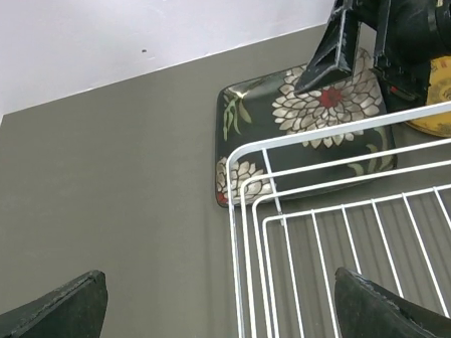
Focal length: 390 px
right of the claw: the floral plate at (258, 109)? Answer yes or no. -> Yes.
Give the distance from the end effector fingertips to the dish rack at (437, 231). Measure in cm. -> ~31.4 centimetres.
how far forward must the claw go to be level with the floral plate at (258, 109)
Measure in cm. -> ~36.5 centimetres.
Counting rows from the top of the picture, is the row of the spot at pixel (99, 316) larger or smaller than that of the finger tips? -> Larger.
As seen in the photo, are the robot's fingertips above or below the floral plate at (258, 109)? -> Below.
